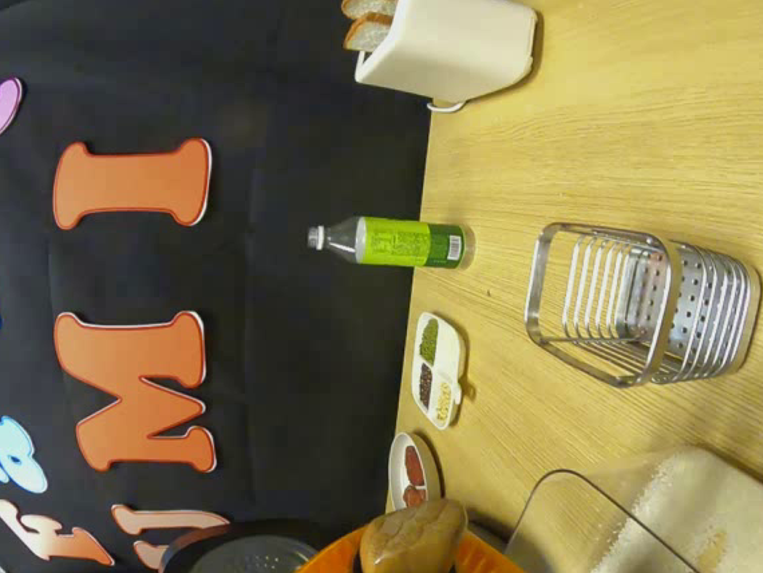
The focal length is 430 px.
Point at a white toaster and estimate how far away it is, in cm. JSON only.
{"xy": [449, 43], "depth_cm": 32.4}
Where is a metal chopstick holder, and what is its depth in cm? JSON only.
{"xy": [643, 301], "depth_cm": 24.8}
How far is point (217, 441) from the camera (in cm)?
80.3
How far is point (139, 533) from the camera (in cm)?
82.0
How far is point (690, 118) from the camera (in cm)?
20.8
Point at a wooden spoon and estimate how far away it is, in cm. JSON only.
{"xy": [411, 545], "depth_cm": 9.9}
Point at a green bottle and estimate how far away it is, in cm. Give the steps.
Position in the image: (395, 242)
Edge pixels: (308, 234), (468, 250)
Span in the image = sqrt((468 - 308)**2 + (250 - 234)**2) = 161 px
Actual span ~ 20.5 cm
Depth = focal length * actual span / span in the image = 430 * 20.5 / 161 = 54.8 cm
